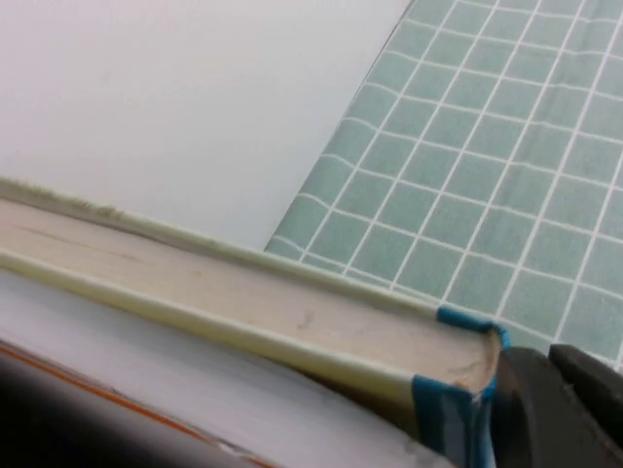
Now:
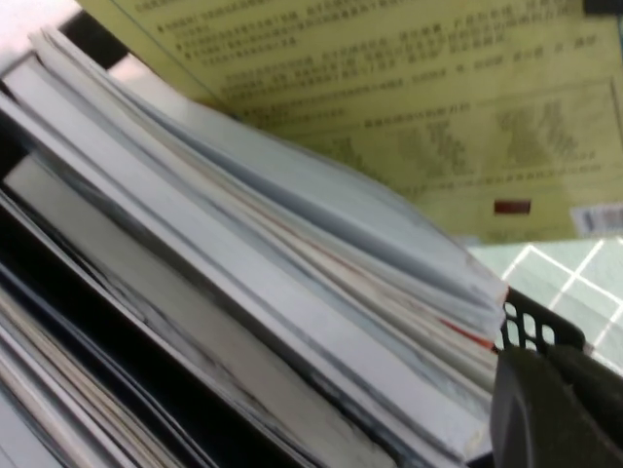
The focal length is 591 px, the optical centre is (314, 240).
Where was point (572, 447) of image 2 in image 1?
on the gripper
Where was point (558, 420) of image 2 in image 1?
on the gripper
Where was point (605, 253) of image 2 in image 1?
hidden
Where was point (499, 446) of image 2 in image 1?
on the gripper
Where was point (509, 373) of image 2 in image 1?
on the gripper
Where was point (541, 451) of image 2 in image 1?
on the gripper
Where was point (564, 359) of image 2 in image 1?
on the gripper
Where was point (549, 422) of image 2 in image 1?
on the gripper
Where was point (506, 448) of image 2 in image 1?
on the gripper
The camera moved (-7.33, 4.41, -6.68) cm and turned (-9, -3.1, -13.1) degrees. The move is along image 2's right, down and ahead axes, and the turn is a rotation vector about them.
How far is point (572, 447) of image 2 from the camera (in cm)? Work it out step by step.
Match in image 1: it moves with the camera, so can't triangulate
Depth ≈ 7.7 cm
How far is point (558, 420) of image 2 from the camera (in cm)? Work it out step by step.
Match in image 1: it moves with the camera, so can't triangulate
Depth ≈ 8.4 cm
